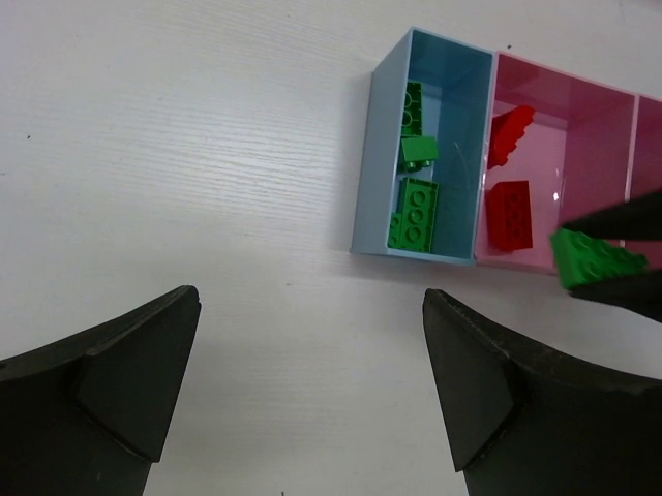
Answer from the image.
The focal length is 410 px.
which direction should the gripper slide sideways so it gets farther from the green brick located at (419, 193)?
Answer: Left
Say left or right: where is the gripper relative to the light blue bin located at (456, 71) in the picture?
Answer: Left
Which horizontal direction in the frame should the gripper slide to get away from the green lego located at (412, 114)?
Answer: Left
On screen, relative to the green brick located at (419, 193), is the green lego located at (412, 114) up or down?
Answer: Up
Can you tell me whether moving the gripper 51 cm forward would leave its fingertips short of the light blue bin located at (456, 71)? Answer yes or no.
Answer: No
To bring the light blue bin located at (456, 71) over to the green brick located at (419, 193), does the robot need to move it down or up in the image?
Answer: Down
